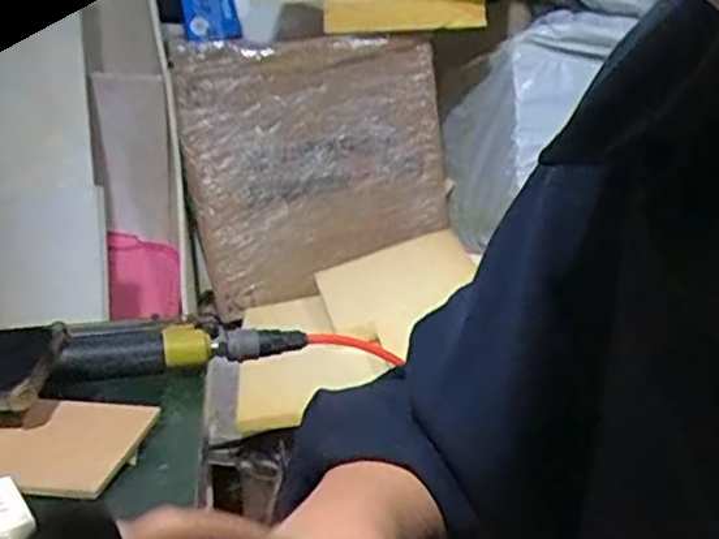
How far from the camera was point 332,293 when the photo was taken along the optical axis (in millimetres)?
1437

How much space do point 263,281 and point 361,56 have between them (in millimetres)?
464

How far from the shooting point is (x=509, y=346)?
296 millimetres

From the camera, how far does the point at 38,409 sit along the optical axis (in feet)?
1.50

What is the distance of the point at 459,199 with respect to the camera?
1.76 m

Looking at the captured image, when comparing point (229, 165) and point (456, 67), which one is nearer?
point (229, 165)

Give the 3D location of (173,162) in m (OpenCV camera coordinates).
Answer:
(-0.340, -0.197, 1.403)

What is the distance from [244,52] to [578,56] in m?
0.69

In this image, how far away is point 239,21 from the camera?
1.46 m

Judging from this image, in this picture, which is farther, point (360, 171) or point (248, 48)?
point (360, 171)

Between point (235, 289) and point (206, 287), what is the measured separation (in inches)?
2.59

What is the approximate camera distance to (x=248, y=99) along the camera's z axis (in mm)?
1353

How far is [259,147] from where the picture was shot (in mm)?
1422

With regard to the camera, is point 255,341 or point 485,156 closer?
point 255,341

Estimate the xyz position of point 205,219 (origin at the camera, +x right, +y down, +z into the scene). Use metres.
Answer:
(-0.287, -0.093, 1.425)

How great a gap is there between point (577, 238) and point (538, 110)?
1.31 metres

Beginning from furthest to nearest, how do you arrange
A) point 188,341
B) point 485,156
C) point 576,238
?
point 485,156 → point 188,341 → point 576,238

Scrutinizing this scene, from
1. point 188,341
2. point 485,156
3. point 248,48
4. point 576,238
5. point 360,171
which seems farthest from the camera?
point 485,156

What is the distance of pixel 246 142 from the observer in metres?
1.40

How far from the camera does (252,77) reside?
1342mm

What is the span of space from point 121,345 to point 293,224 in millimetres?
940

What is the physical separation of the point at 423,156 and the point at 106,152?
0.61m
